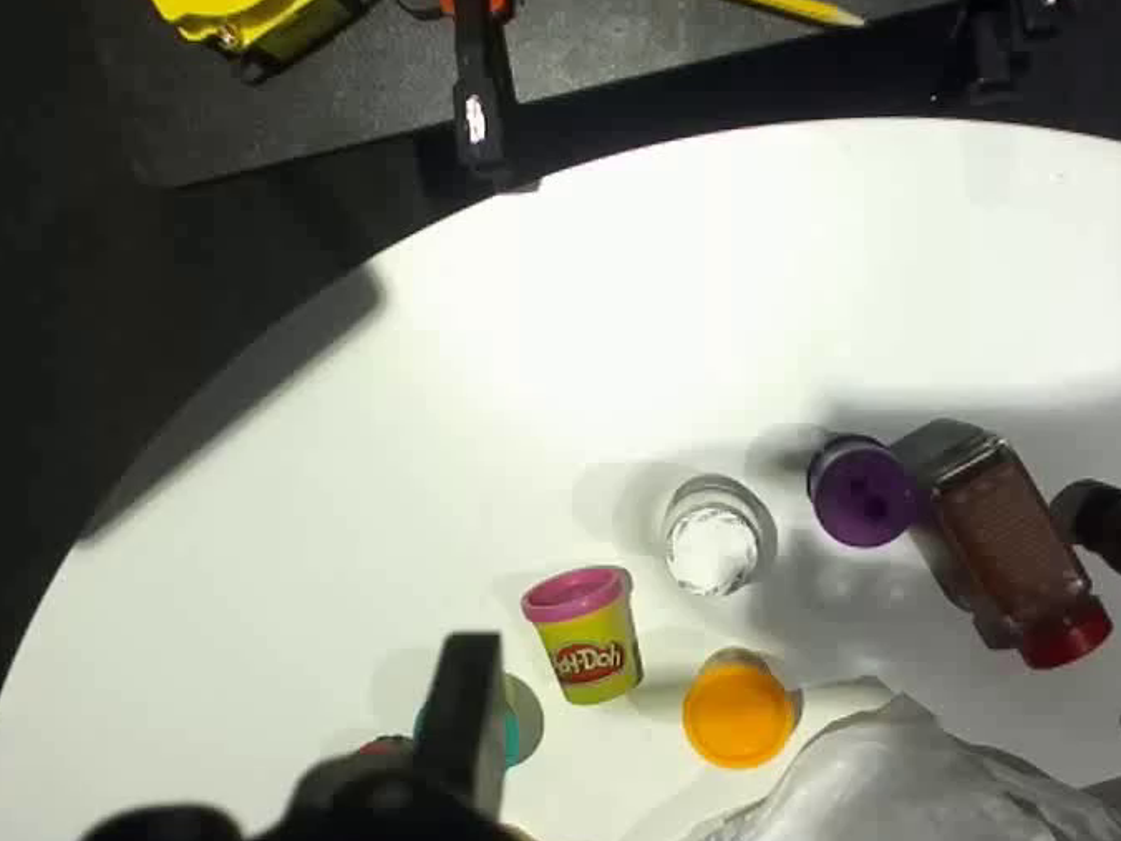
If the upright white bottle at (715, 543) were turned to face toward the red-capped jar, which way would it face in the image, right or left?
Answer:
right
A person facing toward the camera: which side of the upright white bottle at (715, 543) is the red-capped jar on for them, right or left?
Answer:
left
